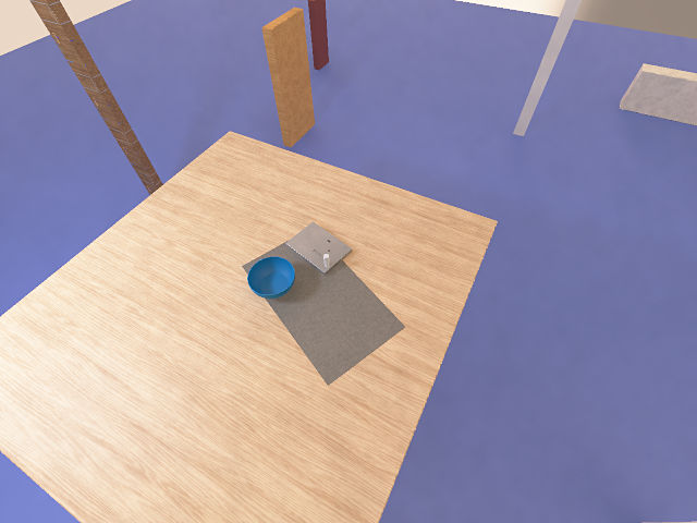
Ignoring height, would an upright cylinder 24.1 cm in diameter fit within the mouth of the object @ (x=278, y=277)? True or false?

false

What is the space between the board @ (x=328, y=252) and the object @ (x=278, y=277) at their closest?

5.6 cm

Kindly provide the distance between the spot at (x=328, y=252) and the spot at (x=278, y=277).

15.8 cm

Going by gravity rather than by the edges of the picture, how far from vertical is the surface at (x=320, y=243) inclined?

90°

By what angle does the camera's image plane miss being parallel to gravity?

53°

